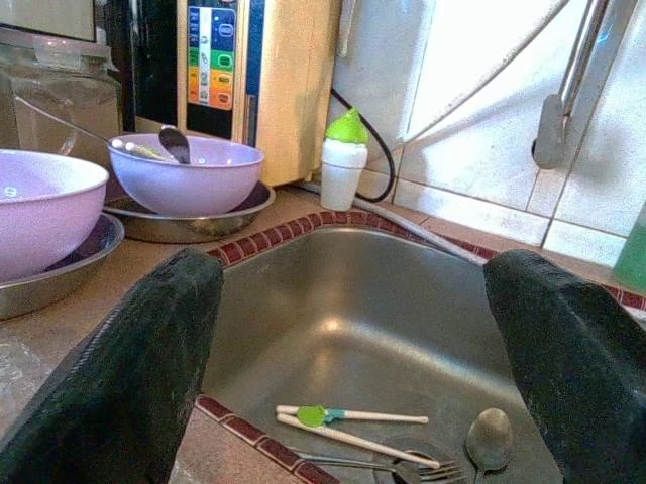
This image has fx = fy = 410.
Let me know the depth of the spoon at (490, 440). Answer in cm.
38.4cm
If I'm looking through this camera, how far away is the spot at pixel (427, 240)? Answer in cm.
45.0cm
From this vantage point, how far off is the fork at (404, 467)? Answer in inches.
14.0in
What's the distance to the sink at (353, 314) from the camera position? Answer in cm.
49.0cm
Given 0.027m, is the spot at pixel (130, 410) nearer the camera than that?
no
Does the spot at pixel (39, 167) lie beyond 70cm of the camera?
no
